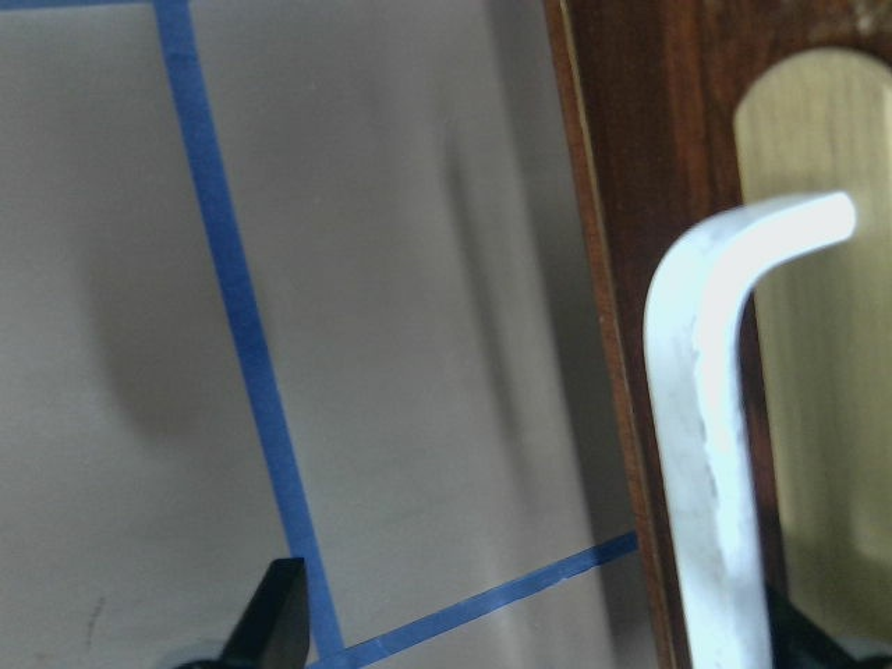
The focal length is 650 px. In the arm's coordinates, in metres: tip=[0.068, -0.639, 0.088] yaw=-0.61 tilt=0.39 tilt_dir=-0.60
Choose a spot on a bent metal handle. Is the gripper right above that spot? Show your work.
Bent metal handle: pixel (704, 279)
Going straight down, the gripper lands at: (391, 466)
Error right in the image ≈ 0.021 m
Error up in the image ≈ 0.071 m
Image right, in the arm's axes = (cos(yaw), sin(yaw)) = (cos(-0.61), sin(-0.61)) = (0.820, -0.573)
Image up, in the arm's axes = (-sin(yaw), cos(yaw)) = (0.573, 0.820)
Move = error right · image right + error up · image up = 0.021 · (0.820, -0.573) + 0.071 · (0.573, 0.820) = (0.058, 0.046) m
Target = tip + move = (0.068, -0.639) + (0.058, 0.046) = (0.126, -0.593) m
Length of the move = √(0.058² + 0.046²) = 0.074 m
Lined up (within 0.02 m)? 0.074 ≥ 0.02, so no
